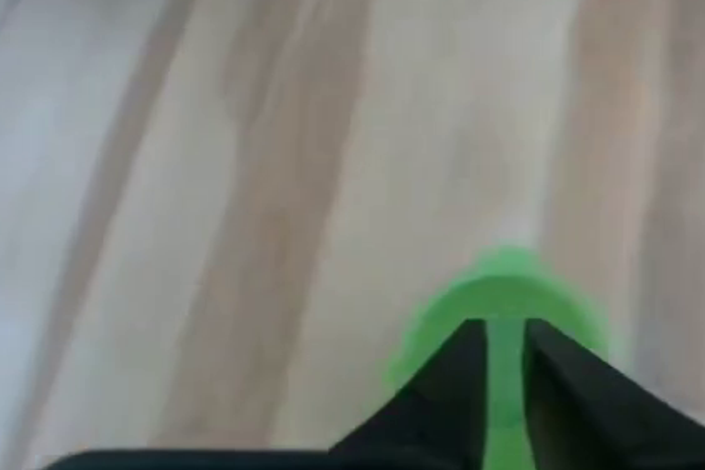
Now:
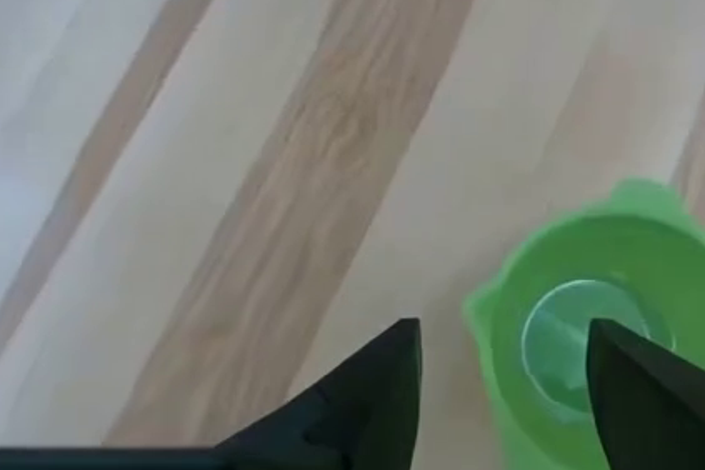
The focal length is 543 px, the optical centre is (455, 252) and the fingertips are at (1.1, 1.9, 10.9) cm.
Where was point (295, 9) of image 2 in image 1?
[208, 144]
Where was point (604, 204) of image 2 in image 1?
[480, 270]
